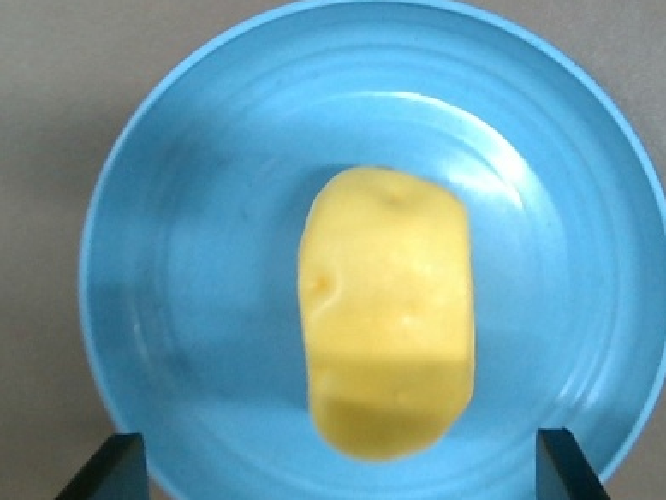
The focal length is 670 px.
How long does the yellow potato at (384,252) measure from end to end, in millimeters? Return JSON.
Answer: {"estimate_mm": 89}
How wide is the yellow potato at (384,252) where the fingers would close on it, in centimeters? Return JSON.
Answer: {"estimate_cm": 5.0}
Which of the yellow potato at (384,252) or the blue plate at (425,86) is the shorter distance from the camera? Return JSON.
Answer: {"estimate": "yellow potato"}
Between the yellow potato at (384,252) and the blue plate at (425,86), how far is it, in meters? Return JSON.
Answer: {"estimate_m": 0.065}
